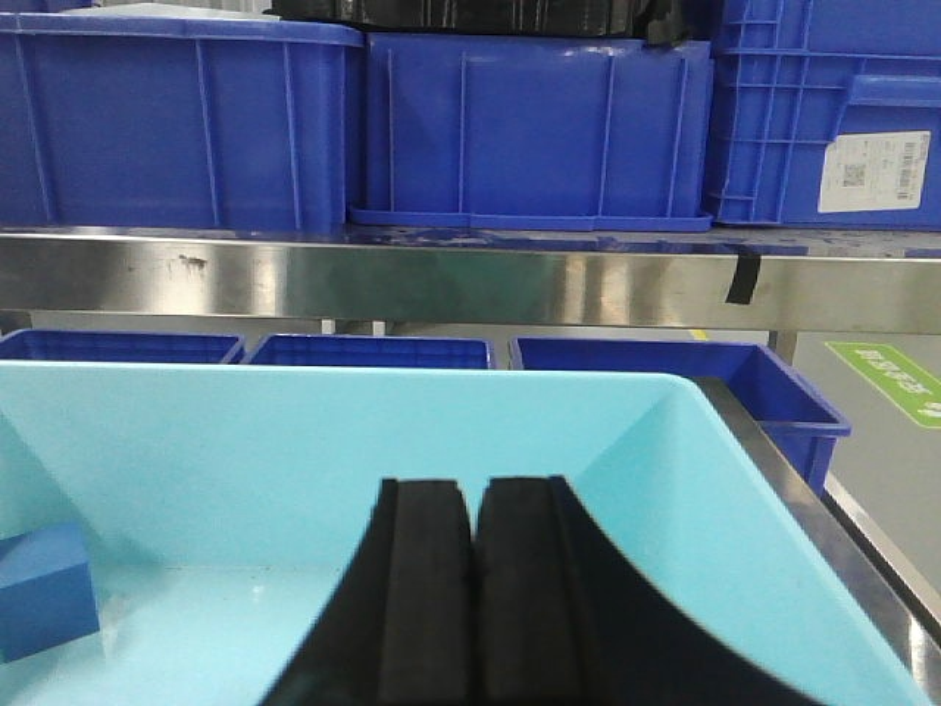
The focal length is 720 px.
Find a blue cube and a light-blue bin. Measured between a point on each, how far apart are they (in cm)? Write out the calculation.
Blue cube: pixel (44, 590), depth ≈ 28.4 cm
Light-blue bin: pixel (706, 487), depth ≈ 28.3 cm
Difference in the image plane ≈ 26.0 cm
Depth difference = 28.4 - 28.3 = 0.1 cm
Straight-line distance = sqrt(difference in the image plane^2 + depth difference^2) = sqrt(26.0^2 + 0.1^2) = 26.0 cm
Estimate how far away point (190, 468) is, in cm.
32.8
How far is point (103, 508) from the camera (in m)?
0.33
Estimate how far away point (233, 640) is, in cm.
30.0
